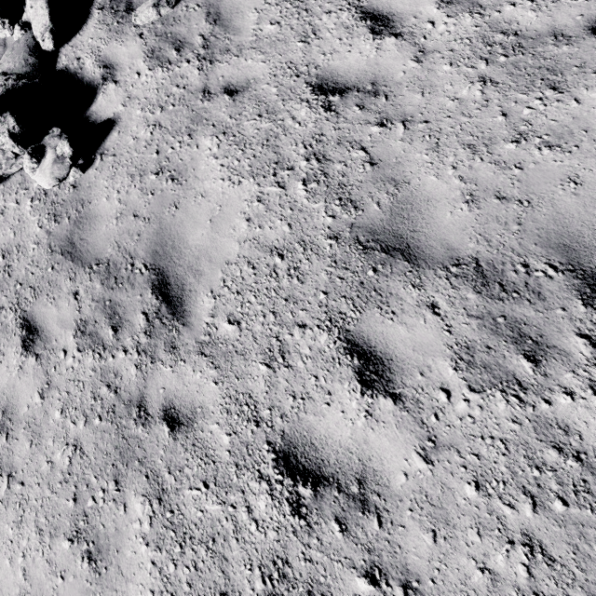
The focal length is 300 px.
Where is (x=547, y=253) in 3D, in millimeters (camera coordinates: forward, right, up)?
(2531, 2116, 376)

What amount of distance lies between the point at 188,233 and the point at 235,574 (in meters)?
3.36

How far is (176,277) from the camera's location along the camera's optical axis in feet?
11.4

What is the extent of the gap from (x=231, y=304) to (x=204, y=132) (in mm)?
2467

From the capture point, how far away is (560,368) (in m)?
2.28

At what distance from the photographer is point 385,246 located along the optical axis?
2.90 metres

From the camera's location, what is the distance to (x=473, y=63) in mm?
3260

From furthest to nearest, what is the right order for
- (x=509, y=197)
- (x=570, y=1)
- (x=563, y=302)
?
(x=570, y=1) → (x=509, y=197) → (x=563, y=302)

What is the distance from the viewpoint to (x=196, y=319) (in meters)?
3.24

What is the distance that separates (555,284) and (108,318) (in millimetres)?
4510

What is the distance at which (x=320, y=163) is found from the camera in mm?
3359

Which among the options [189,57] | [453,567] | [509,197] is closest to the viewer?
[453,567]

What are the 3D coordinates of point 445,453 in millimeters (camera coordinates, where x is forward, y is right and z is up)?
(2297, 1138, -1202)

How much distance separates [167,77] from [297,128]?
7.91 feet

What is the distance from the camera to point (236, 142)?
12.3ft

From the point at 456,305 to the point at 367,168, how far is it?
171cm

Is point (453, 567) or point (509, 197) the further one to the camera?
point (509, 197)

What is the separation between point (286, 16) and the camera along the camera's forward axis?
410 centimetres

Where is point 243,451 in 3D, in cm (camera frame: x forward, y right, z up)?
(272, -50, -140)

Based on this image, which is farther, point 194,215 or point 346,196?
point 194,215

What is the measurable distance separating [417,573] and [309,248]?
2.77 meters

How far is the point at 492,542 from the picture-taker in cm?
208

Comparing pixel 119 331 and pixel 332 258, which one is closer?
pixel 332 258
